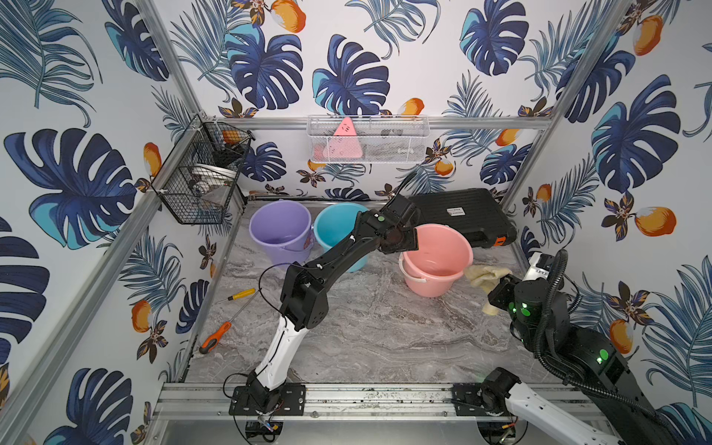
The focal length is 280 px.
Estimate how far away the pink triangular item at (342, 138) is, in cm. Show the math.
Real size ≈ 12.3 cm
Endpoints: (342, 119), (342, 158)
Apparent size = 158 − 119 = 39 px
Depth = focal length × real size ÷ apparent size = 280 × 12.3 ÷ 39 = 88.3 cm
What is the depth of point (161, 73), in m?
0.785
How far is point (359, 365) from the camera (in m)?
0.821
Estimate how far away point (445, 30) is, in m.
0.755
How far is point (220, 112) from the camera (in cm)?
93.6
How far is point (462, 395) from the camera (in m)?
0.765
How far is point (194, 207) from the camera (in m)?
0.845
